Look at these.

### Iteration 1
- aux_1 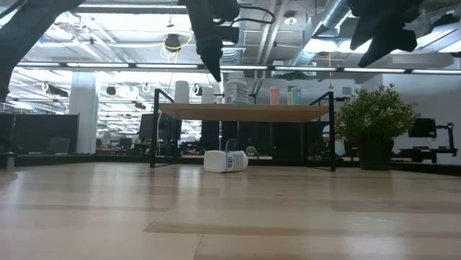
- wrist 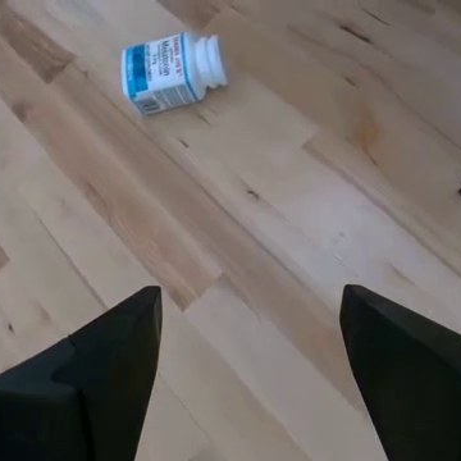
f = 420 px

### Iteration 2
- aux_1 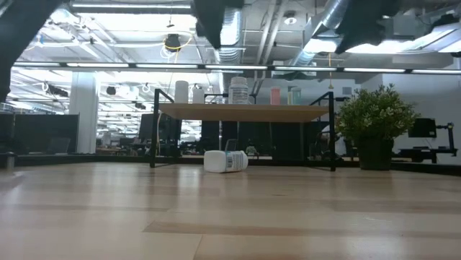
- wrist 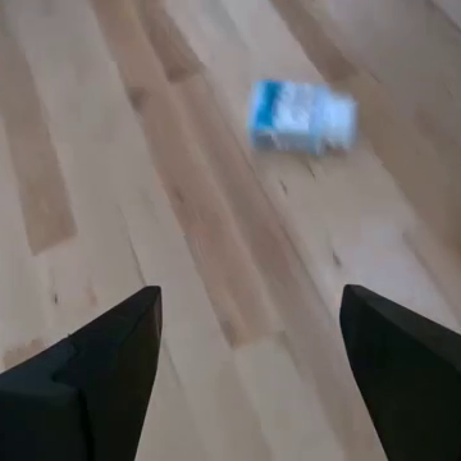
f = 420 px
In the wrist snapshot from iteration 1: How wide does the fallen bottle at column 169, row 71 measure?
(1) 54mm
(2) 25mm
(1)
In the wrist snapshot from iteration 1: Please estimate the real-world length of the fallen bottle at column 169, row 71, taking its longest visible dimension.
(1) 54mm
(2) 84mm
(2)
